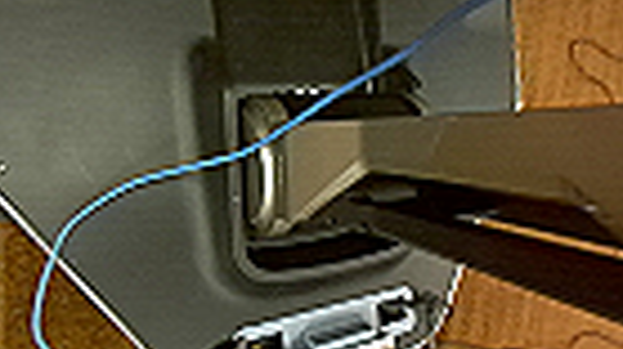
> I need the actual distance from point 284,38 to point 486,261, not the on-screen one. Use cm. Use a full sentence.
The Euclidean distance from point 284,38 to point 486,261 measures 33.0 cm.
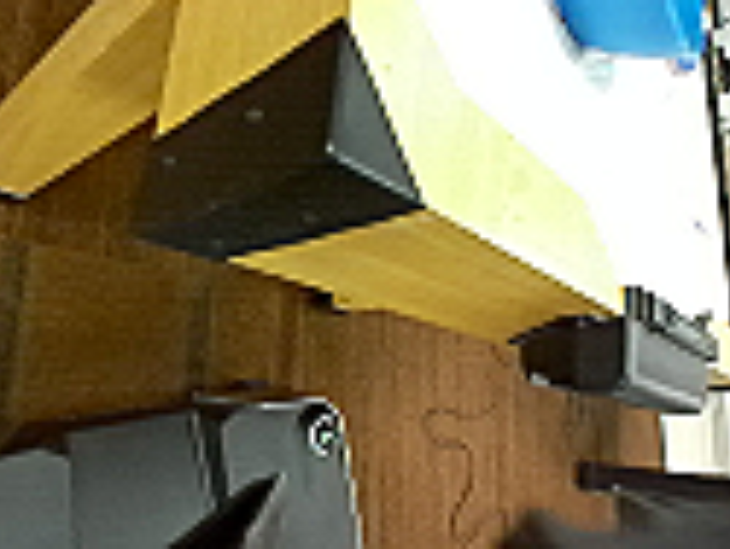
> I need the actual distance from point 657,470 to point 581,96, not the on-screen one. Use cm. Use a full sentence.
The Euclidean distance from point 657,470 to point 581,96 measures 197.0 cm.
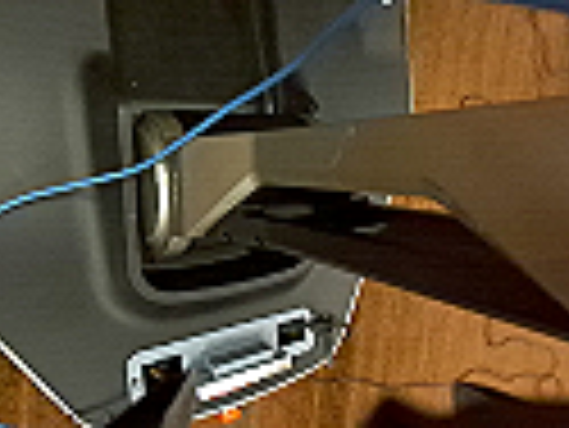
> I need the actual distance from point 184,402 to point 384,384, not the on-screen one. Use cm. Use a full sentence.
The Euclidean distance from point 184,402 to point 384,384 measures 111.9 cm.
